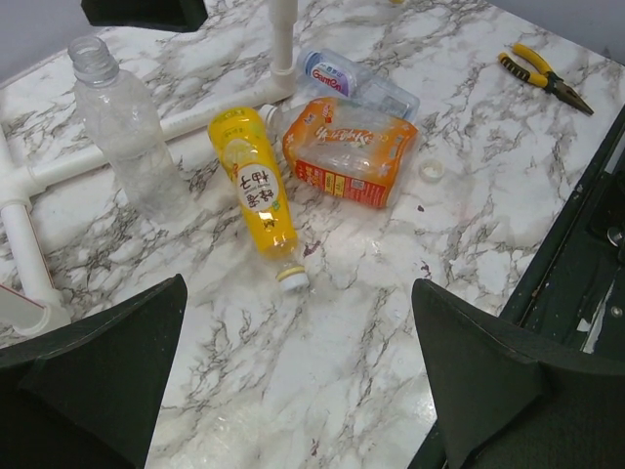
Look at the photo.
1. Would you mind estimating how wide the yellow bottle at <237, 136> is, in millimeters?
I'd say 50mm.
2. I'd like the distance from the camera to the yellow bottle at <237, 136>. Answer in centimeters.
About 41.9cm.
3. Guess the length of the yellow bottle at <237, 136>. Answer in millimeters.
About 215mm, I think.
